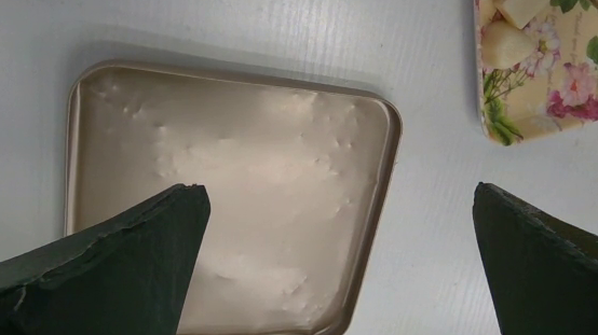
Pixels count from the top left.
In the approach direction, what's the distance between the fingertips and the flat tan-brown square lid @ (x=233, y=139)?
About 3.5 in, forward only.

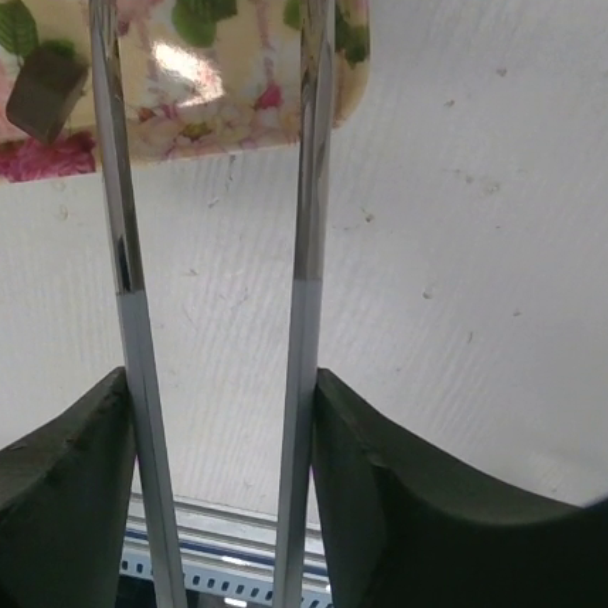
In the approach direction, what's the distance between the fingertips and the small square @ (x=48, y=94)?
About 3.2 in, forward only.

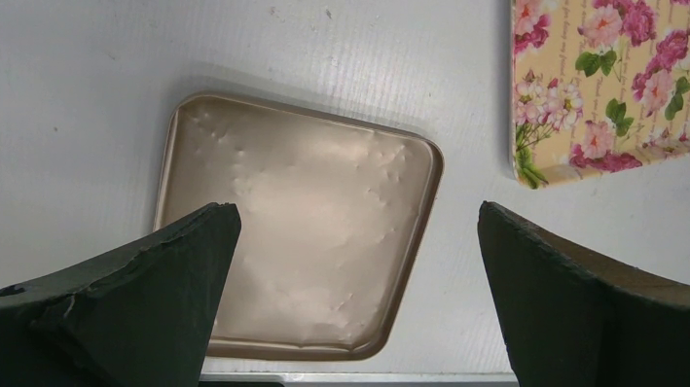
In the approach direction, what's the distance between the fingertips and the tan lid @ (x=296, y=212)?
About 3.1 in, forward only.

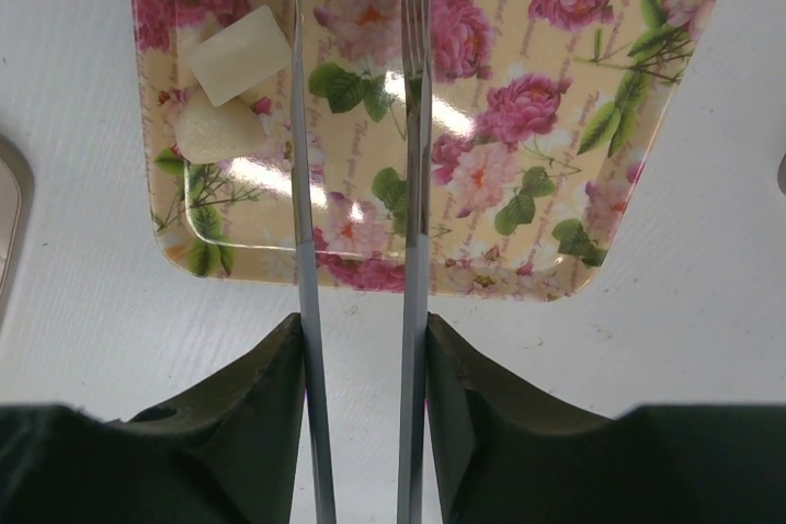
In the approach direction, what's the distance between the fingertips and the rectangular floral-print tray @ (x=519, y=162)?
About 3.7 in, forward only.

